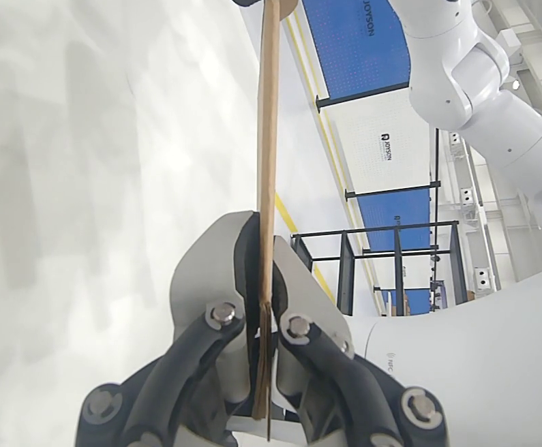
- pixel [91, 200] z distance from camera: 26 cm.
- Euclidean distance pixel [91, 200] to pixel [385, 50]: 332 cm.
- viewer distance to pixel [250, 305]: 11 cm.
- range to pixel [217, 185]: 45 cm.
